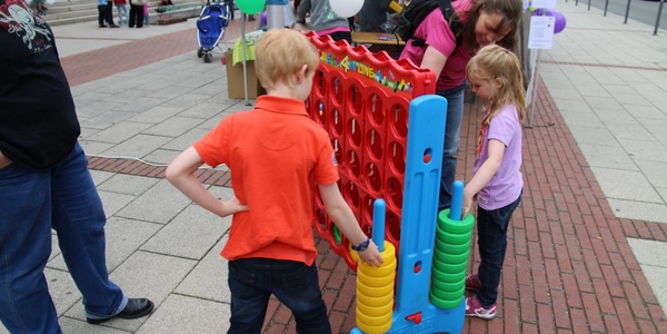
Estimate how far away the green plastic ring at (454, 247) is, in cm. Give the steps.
Opposite edges: (434, 246), (469, 248)
Physical size ≈ 15.6 cm
Apparent size = sqrt((469 - 434)^2 + (248 - 246)^2) = 35 px
Focal length ≈ 510 px
Distance = focal length * physical size / apparent size = 510 * 15.6 / 35 = 227.3 cm
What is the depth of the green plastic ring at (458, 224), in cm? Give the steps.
Opposite edges: (437, 218), (473, 226)
Physical size ≈ 16.0 cm
Apparent size = sqrt((473 - 437)^2 + (226 - 218)^2) = 37 px
Distance = focal length * physical size / apparent size = 510 * 16.0 / 37 = 220.5 cm
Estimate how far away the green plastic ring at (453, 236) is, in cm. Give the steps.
Opposite edges: (435, 234), (471, 238)
Physical size ≈ 15.6 cm
Apparent size = sqrt((471 - 435)^2 + (238 - 234)^2) = 36 px
Distance = focal length * physical size / apparent size = 510 * 15.6 / 36 = 221.0 cm
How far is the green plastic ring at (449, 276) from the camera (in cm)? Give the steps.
Opposite edges: (431, 275), (465, 277)
Physical size ≈ 15.6 cm
Apparent size = sqrt((465 - 431)^2 + (277 - 275)^2) = 34 px
Distance = focal length * physical size / apparent size = 510 * 15.6 / 34 = 234.0 cm
